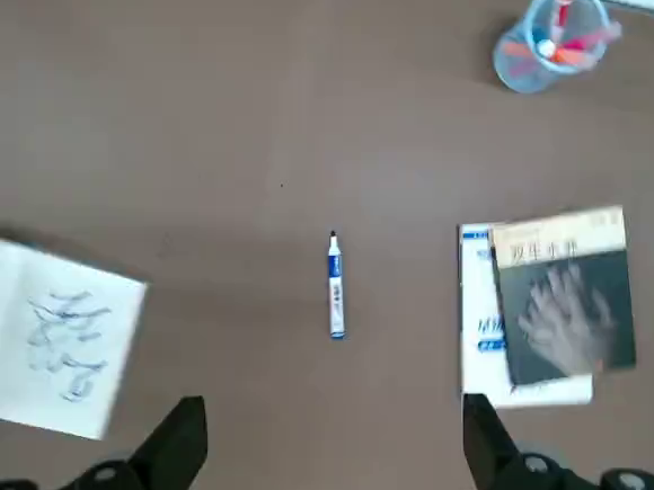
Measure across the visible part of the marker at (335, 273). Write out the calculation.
Actual size ≈ 13.4 cm
Edges: (334, 232), (337, 338)
Size in the image = √((337 - 334)² + (338 - 232)²) = 106 px
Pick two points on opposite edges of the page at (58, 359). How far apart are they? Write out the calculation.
Actual size ≈ 20.9 cm
Edges: (42, 426), (82, 265)
Size in the image = √((82 - 42)² + (426 - 265)²) = 166 px
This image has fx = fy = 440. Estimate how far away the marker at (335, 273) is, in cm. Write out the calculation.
Depth = focal length × actual size / size in the image = 440 × 13.4 / 106 = 55.6 cm
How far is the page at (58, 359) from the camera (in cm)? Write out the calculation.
Depth = focal length × actual size / size in the image = 440 × 20.9 / 166 = 55.4 cm
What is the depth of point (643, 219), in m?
0.572
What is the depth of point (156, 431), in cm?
11.6
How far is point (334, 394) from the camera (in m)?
0.567
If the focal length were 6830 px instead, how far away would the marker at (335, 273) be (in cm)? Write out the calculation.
Depth = focal length × actual size / size in the image = 6830 × 13.4 / 106 = 863.4 cm
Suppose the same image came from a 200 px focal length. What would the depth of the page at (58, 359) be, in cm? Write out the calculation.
Depth = focal length × actual size / size in the image = 200 × 20.9 / 166 = 25.2 cm
